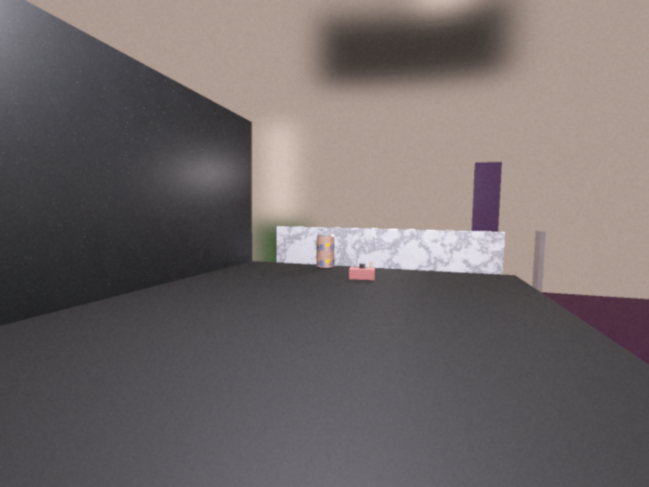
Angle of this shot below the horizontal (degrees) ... 5
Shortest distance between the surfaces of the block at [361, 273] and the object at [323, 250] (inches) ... 6.8
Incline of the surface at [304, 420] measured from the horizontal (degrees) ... 0
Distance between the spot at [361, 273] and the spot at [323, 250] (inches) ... 9.5
